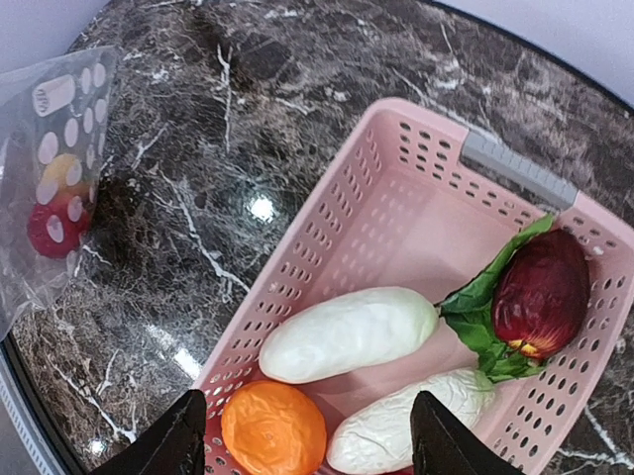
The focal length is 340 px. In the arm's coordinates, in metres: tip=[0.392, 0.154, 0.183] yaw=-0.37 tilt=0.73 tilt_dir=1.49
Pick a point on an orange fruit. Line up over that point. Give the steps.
Orange fruit: pixel (274, 429)
Spot straight below the gripper: (356, 363)
Gap right in the picture ≈ -0.054 m
Gap up in the picture ≈ -0.047 m
Picture right, in the arm's axes = (cos(yaw), sin(yaw)) = (cos(-0.37), sin(-0.37)) = (0.932, -0.362)
Picture up, in the arm's axes = (-sin(yaw), cos(yaw)) = (0.362, 0.932)
Move = gap right * picture right + gap up * picture up = -0.054 * (0.932, -0.362) + (-0.047) * (0.362, 0.932) = (-0.067, -0.024) m
Target = tip + move = (0.392, 0.154) + (-0.067, -0.024) = (0.325, 0.130) m
Distance to move = sqrt((-0.067)^2 + (-0.024)^2) = 0.071 m
Already lined up (within 0.02 m)? 0.071 >= 0.02, so no
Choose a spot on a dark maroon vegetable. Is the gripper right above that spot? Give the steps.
Dark maroon vegetable: pixel (539, 291)
Spot straight below the gripper: (356, 363)
Gap right in the picture ≈ 0.115 m
Gap up in the picture ≈ 0.038 m
Picture right, in the arm's axes = (cos(yaw), sin(yaw)) = (cos(-0.37), sin(-0.37)) = (0.932, -0.362)
Picture up, in the arm's axes = (-sin(yaw), cos(yaw)) = (0.362, 0.932)
Move = gap right * picture right + gap up * picture up = 0.115 * (0.932, -0.362) + 0.038 * (0.362, 0.932) = (0.121, -0.006) m
Target = tip + move = (0.392, 0.154) + (0.121, -0.006) = (0.513, 0.148) m
Distance to move = sqrt(0.121^2 + (-0.006)^2) = 0.121 m
Lined up (within 0.02 m)? 0.121 >= 0.02, so no
